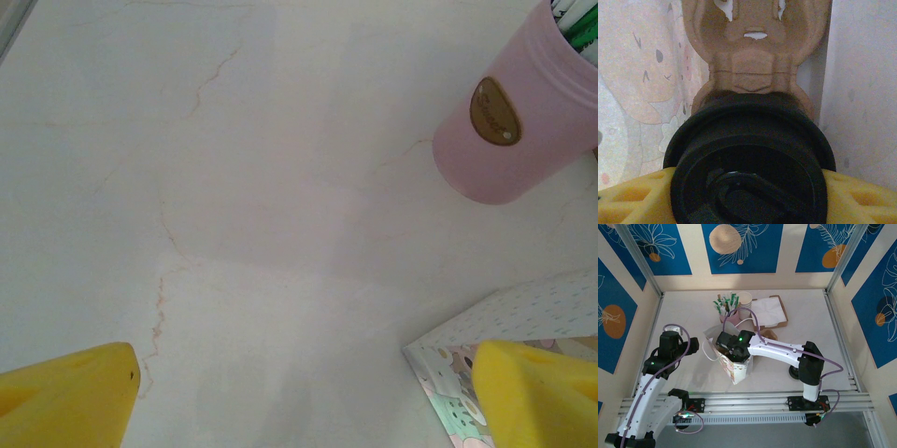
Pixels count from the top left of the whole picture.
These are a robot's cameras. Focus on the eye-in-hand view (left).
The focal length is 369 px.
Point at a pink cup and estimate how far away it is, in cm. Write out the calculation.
Pixel: (509, 121)
Opposite edges: (482, 79), (578, 156)
Apparent size = √((578 - 482)² + (156 - 79)²) = 123 px
Actual size ≈ 9.1 cm
Distance = focal length · actual size / apparent size = 369 · 9.1 / 123 = 27.3 cm
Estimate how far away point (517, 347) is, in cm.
8.4
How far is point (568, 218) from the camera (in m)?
0.357
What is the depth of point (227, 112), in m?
0.349
